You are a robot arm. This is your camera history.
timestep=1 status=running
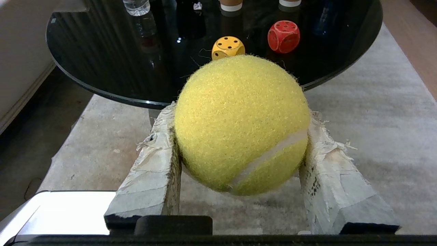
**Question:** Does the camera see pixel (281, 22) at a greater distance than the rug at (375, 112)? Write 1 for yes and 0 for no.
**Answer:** 0

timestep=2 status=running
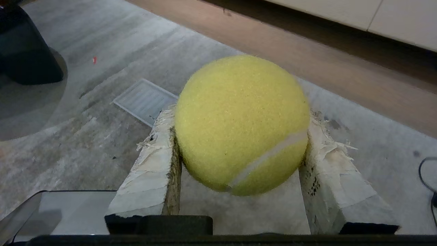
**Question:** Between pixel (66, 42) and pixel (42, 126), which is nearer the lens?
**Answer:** pixel (42, 126)

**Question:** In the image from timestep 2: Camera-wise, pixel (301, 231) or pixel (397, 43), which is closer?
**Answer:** pixel (301, 231)

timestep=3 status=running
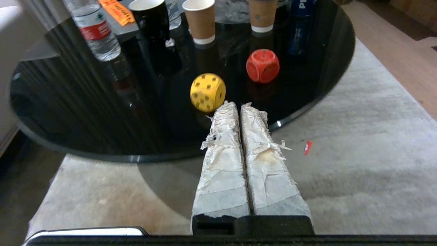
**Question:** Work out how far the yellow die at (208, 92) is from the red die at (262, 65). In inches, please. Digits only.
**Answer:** 4.9

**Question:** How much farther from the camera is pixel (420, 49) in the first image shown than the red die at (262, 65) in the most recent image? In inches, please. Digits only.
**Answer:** 27.3

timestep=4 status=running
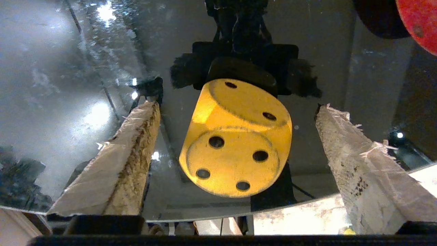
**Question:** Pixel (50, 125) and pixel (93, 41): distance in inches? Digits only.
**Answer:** 3.4

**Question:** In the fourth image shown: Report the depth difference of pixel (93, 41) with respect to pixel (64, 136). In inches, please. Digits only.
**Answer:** -1.6

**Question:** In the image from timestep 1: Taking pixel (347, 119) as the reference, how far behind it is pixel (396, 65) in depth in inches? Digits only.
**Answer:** 6.5

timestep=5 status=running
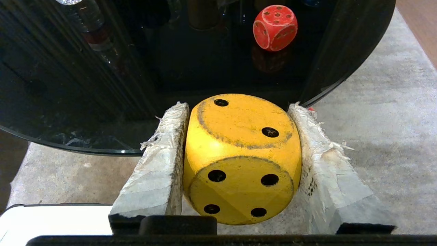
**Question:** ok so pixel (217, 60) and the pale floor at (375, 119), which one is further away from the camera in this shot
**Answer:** pale floor at (375, 119)

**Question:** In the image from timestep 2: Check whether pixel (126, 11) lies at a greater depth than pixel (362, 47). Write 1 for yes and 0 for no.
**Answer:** 1

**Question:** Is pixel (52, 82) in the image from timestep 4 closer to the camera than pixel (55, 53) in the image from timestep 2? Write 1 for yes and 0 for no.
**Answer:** 1

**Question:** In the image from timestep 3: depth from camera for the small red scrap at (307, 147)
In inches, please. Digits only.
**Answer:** 33.0

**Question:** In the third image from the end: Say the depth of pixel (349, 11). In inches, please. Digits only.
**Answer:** 58.5

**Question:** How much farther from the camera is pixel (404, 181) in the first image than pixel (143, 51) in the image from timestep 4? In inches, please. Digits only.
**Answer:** 22.5

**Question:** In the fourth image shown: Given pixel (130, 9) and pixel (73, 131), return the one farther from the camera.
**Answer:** pixel (73, 131)

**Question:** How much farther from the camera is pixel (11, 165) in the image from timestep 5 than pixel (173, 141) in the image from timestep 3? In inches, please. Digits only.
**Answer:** 15.2

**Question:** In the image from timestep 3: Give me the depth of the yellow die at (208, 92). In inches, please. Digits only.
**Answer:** 14.9

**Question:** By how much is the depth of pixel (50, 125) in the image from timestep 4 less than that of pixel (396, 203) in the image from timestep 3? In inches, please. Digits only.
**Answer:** 19.4

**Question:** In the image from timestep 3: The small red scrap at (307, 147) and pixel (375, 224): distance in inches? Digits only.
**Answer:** 12.3

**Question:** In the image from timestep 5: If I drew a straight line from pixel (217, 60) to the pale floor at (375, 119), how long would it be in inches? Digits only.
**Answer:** 27.0

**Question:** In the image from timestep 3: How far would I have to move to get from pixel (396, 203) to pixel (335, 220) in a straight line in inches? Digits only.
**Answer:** 8.1

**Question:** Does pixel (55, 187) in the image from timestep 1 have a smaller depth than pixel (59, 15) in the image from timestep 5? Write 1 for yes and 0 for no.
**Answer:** 0

